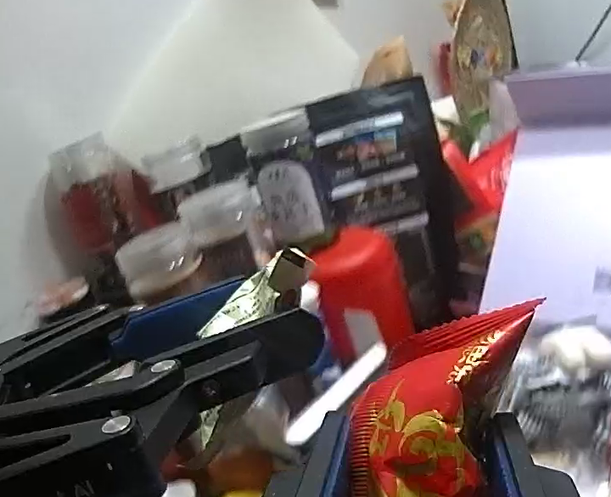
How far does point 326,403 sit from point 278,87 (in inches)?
16.21

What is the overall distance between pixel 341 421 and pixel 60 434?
0.210 feet

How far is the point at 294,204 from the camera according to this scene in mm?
431

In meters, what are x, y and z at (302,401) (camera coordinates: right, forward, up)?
(-0.005, 0.418, -0.125)

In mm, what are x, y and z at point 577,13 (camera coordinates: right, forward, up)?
(531, 895, 504)

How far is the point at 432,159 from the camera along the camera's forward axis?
496 mm

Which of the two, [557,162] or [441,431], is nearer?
[441,431]

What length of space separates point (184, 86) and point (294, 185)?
212mm

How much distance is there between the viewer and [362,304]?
0.421 m

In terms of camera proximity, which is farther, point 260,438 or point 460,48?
point 460,48

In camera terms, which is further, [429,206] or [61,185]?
[429,206]

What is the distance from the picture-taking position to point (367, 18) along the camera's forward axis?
0.795m

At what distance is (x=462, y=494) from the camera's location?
92mm

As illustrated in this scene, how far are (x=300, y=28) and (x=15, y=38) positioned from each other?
0.370m

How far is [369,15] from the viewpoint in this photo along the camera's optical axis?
799mm

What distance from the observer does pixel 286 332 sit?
148 mm

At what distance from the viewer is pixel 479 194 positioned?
49.1 centimetres
